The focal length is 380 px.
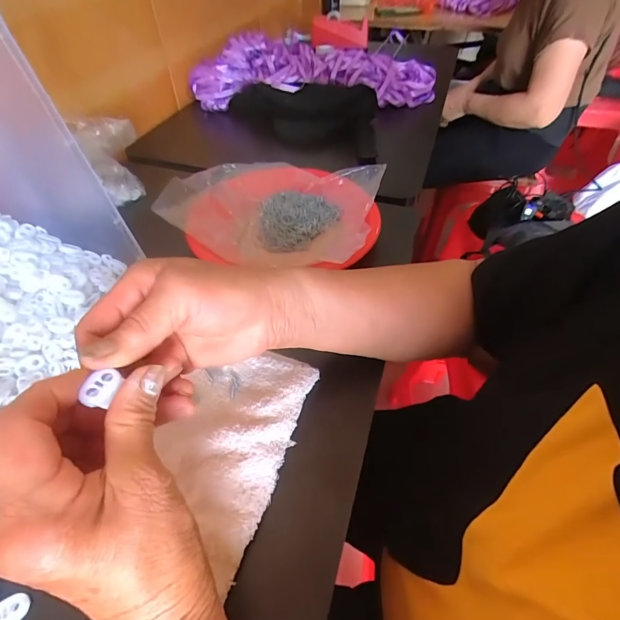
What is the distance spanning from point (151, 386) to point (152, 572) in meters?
0.083

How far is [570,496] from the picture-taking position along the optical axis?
18.6 cm

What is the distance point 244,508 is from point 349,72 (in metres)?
0.827

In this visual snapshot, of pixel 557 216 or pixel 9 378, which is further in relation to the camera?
pixel 557 216

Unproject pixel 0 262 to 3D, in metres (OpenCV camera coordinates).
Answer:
(-0.292, -0.045, 0.361)

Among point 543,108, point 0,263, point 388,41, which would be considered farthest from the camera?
point 388,41

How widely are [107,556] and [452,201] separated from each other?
1.264 metres

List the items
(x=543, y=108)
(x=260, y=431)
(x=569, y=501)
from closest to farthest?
(x=569, y=501) < (x=260, y=431) < (x=543, y=108)

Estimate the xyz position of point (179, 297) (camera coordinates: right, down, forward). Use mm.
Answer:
(-73, -7, 214)

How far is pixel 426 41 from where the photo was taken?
1.596m

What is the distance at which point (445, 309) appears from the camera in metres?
0.319

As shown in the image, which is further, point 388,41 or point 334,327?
point 388,41

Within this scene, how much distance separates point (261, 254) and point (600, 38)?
998 mm

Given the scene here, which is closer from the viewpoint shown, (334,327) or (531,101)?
(334,327)

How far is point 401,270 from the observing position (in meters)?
0.341

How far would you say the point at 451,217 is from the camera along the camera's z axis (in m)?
1.330

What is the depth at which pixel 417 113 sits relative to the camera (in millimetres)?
776

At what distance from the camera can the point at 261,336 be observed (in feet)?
0.848

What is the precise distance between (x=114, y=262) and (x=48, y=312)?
0.269 feet

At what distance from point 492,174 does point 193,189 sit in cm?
102.1

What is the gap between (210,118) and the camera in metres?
0.760

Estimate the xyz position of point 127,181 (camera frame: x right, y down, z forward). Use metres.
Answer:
(-0.253, -0.179, 0.531)

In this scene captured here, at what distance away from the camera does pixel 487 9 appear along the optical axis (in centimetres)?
144.0
